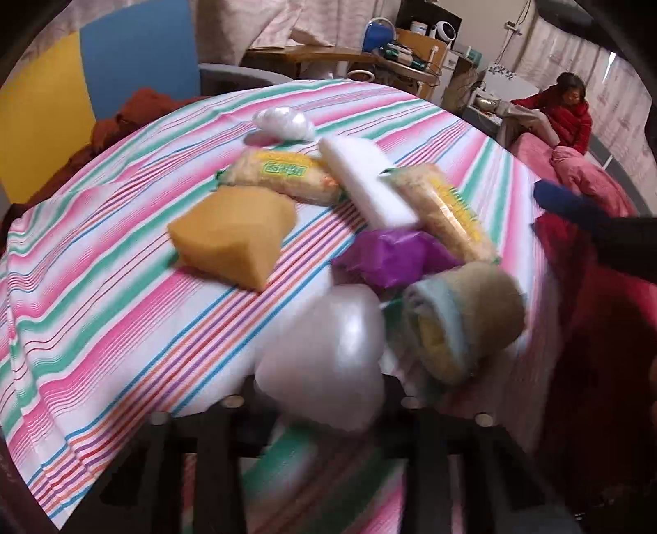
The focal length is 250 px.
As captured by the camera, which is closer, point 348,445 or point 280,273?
point 348,445

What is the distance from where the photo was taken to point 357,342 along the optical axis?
85 millimetres

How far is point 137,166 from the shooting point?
193 mm

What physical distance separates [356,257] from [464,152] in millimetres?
320

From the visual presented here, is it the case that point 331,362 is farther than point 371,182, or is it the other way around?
point 371,182

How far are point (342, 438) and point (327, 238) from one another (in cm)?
12.6

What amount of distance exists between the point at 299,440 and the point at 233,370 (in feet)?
0.159

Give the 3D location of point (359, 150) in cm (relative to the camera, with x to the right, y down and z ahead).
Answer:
(3.0, -10.9, 18.0)

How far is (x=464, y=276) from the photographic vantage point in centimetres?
11.4

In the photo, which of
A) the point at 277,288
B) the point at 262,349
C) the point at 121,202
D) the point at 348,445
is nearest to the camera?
the point at 348,445

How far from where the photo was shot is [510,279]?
0.114 metres

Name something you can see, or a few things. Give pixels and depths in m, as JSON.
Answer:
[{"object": "white foam block", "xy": [369, 185], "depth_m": 0.163}, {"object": "tan sponge", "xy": [233, 234], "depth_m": 0.124}, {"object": "counter", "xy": [122, 287], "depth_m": 0.132}, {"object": "rolled towel", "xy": [460, 324], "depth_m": 0.103}, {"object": "purple packet", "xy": [390, 255], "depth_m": 0.121}]

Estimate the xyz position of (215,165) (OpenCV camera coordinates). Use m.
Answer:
(-0.102, -0.115, 0.205)

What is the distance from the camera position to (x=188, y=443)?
0.065m

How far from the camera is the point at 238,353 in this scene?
0.124 m

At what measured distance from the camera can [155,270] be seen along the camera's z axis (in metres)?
0.143

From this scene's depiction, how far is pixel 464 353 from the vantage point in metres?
0.101

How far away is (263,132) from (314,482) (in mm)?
312
